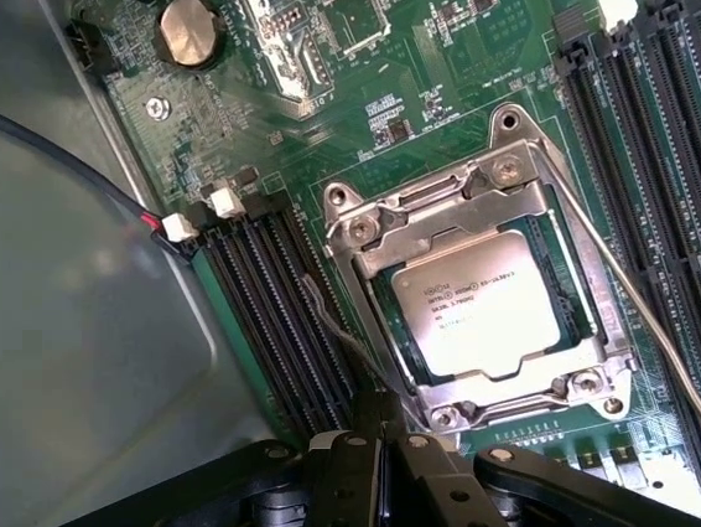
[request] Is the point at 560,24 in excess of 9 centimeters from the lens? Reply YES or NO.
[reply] YES
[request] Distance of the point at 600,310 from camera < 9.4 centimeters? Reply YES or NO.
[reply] NO
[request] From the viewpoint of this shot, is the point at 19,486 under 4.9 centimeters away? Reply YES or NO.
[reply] NO
